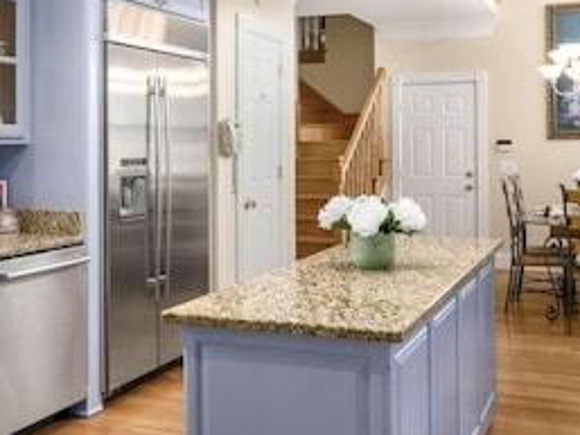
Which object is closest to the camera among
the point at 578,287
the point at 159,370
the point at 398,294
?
the point at 398,294

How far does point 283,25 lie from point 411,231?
3.48m

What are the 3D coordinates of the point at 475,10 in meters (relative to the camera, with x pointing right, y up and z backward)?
(1.87, 2.10, -7.68)

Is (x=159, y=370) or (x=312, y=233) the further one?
(x=312, y=233)

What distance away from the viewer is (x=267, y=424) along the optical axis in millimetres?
2205

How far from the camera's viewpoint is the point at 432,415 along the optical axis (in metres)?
2.49

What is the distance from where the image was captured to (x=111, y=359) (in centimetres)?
415

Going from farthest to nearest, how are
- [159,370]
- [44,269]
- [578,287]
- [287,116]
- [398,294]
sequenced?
1. [578,287]
2. [287,116]
3. [159,370]
4. [44,269]
5. [398,294]

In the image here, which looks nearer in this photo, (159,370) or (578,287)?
(159,370)

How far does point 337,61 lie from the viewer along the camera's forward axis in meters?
9.97

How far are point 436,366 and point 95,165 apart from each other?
83.9 inches

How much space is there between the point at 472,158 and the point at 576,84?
4.25 ft

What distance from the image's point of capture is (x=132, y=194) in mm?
4196

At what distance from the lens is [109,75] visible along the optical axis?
396 centimetres

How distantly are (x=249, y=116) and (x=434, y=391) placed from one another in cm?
321

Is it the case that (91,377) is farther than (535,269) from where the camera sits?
No

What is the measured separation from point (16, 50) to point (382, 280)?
7.49 ft

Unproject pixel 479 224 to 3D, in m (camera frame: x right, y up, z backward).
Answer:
(2.00, -0.05, -8.26)

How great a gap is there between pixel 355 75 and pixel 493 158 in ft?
7.93

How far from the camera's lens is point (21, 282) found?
140 inches

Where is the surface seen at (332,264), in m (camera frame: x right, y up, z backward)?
(0.17, -0.18, -3.08)

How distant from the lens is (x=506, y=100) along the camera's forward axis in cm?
813

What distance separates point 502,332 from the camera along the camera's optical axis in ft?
18.7
